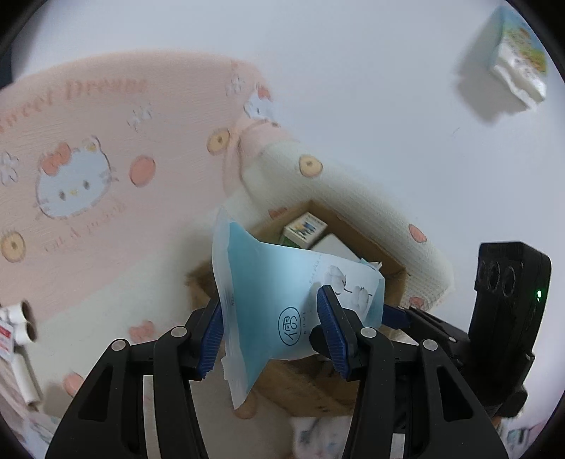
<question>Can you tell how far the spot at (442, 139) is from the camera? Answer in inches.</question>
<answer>About 13 inches.</answer>
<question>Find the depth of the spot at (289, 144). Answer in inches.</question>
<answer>About 18 inches.</answer>
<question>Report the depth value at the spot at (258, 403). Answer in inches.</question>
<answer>About 11 inches.</answer>
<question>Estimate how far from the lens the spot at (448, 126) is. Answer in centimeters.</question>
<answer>About 32 centimeters.</answer>
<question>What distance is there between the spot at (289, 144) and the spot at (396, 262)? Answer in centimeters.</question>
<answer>About 34 centimeters.</answer>
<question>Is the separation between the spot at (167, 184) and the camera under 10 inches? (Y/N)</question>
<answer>N.</answer>
